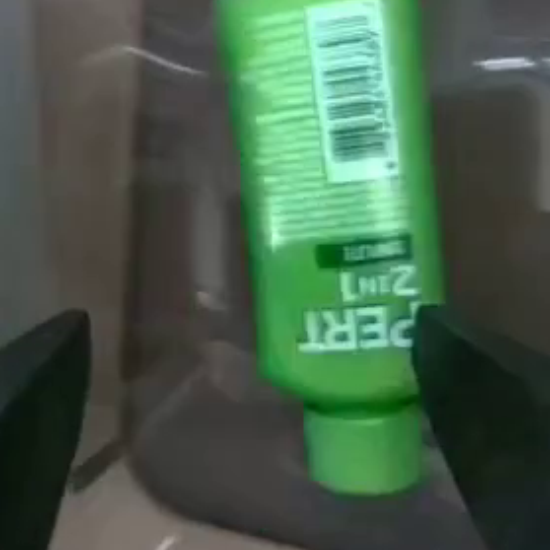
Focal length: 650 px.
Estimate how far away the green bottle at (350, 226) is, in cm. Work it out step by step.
Real span ≈ 3.5 cm
Edge pixels: (246, 236), (437, 218)
Apparent span = √((437 − 246)² + (236 − 218)²) = 192 px
Distance from the camera = focal length × real span ÷ apparent span = 650 × 3.5 ÷ 192 = 11.8 cm
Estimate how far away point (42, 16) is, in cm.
16.9
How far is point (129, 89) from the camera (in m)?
0.17
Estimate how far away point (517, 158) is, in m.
0.14
